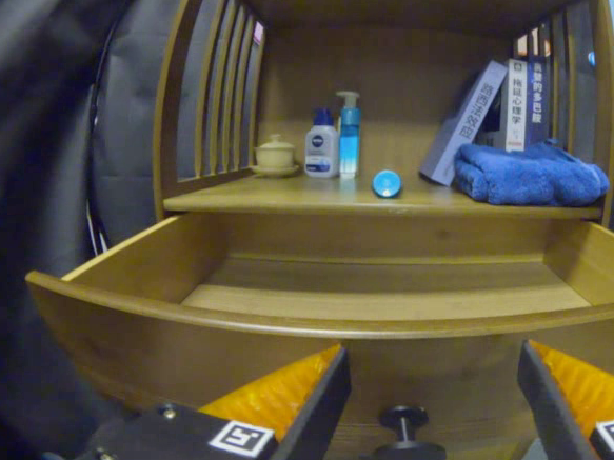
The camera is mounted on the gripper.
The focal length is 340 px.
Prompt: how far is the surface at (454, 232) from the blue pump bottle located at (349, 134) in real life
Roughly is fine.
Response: Roughly 11 in.

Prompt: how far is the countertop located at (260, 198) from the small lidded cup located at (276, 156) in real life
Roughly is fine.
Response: Roughly 9 in.

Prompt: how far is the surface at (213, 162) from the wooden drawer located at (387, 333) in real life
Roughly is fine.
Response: Roughly 18 in.

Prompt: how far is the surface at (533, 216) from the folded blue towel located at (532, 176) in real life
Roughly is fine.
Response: Roughly 2 in.

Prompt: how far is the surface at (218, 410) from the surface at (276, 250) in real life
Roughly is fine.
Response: Roughly 16 in.

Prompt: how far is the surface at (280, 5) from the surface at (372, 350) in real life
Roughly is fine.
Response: Roughly 26 in.

